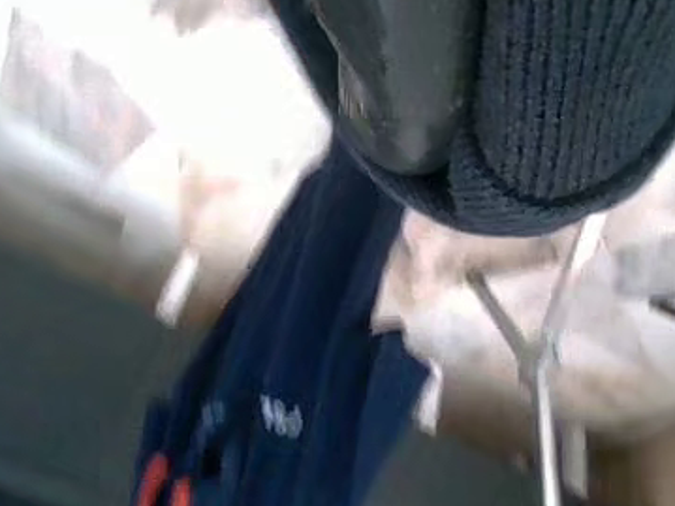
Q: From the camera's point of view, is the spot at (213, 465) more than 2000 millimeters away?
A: No.
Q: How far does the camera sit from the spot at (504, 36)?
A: The depth is 6.2 centimeters.
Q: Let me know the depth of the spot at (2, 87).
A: 129.4 centimeters from the camera.
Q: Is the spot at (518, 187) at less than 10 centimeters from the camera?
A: Yes.
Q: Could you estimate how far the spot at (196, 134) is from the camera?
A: The spot at (196, 134) sits about 126.3 centimeters away.
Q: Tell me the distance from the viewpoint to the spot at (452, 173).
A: 7.6 centimeters from the camera.
